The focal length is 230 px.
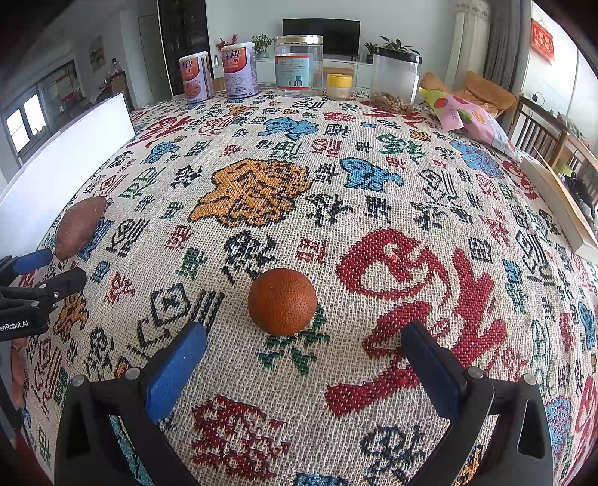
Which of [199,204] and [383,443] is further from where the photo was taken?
[199,204]

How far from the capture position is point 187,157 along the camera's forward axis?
217 millimetres

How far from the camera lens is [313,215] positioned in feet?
0.51

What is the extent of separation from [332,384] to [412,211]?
0.13 meters

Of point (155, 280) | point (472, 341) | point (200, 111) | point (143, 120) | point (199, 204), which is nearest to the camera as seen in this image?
point (472, 341)

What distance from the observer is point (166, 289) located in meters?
0.12

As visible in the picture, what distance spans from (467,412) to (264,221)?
0.491ft

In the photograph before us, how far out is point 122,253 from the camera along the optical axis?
0.450 feet

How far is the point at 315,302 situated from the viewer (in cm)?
10.3

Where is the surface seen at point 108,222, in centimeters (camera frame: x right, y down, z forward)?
(-18.6, -3.3, 16.1)

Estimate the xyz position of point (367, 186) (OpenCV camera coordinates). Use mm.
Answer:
(53, -58, 177)

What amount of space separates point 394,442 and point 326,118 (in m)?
0.34

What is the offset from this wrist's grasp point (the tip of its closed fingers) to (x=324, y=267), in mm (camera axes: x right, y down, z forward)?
(11, -31, 2)

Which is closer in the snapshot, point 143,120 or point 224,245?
point 224,245

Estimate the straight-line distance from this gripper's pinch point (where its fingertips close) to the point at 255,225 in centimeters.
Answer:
6.9

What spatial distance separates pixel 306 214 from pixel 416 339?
0.342 feet

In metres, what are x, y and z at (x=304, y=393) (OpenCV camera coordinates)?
(0.001, 0.061, 0.091)

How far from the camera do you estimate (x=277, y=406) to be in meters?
0.09

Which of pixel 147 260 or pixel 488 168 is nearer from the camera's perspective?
pixel 147 260

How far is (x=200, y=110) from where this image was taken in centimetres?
33.1

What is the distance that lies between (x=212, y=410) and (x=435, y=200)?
0.21m

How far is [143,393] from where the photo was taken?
0.171ft

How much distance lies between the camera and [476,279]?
123mm

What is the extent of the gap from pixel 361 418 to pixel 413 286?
77 mm

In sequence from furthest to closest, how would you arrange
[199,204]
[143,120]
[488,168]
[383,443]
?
[143,120] > [488,168] > [199,204] > [383,443]

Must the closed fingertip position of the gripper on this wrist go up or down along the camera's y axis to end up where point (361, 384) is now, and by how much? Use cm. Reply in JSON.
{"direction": "down", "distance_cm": 2.2}

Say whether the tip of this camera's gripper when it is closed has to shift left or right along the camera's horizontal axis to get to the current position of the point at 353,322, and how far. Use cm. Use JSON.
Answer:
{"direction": "right", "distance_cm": 2.4}
